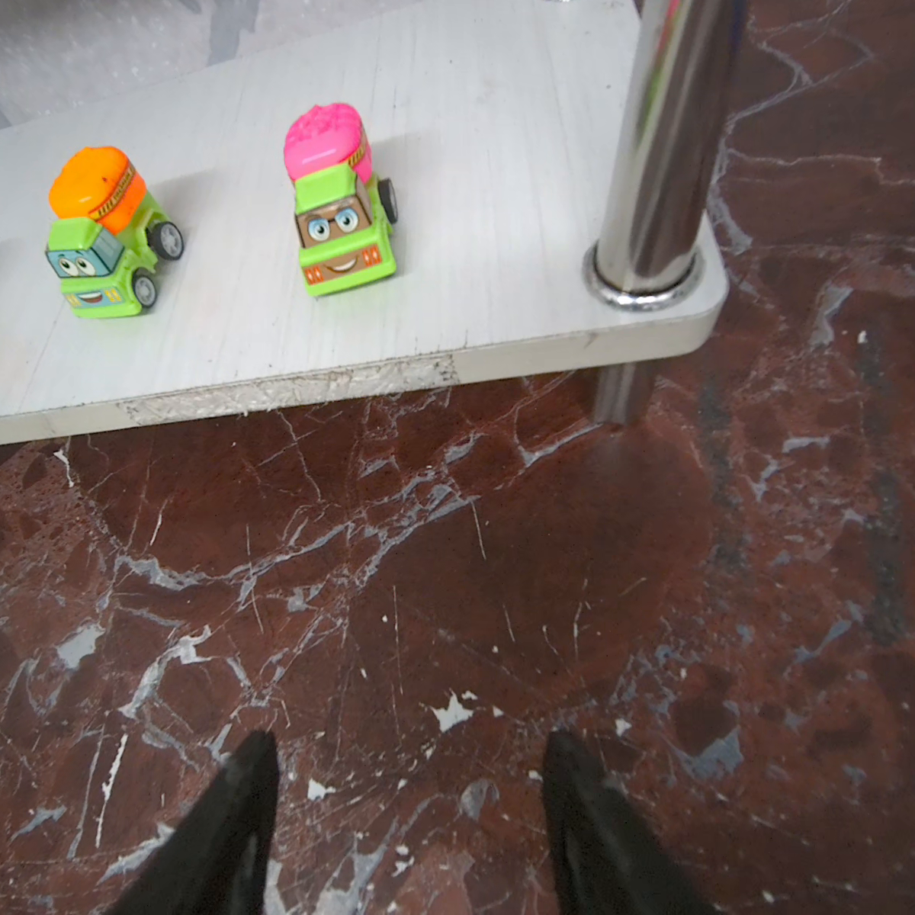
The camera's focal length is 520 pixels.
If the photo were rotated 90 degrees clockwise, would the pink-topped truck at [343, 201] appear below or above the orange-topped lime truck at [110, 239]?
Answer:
Below.
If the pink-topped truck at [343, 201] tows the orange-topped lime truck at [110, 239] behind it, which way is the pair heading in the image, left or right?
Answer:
Right.
